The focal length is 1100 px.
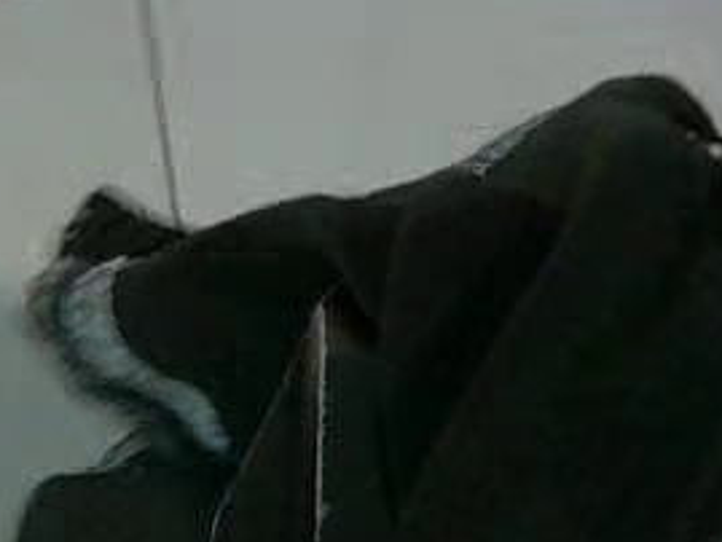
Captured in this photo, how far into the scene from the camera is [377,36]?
3.073 ft

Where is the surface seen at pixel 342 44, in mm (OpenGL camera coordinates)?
(-17, 197, -931)

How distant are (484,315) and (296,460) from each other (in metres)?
0.02

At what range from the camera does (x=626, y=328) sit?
0.07 meters

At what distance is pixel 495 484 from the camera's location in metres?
0.07

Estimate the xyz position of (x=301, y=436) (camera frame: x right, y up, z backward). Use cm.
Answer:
(-0.4, -1.2, -8.0)

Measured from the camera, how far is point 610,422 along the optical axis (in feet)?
0.23

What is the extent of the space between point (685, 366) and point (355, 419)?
23 mm

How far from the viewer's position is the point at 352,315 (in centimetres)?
9.4

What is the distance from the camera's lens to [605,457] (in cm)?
7.0

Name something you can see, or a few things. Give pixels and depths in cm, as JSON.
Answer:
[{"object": "crumpled black garment", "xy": [538, 409], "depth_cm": 7.2}]

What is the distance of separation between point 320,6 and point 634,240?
0.90m

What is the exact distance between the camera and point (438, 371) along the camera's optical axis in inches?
3.22

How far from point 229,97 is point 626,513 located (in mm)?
865

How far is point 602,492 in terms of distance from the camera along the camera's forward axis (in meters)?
0.07

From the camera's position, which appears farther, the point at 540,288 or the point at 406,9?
the point at 406,9
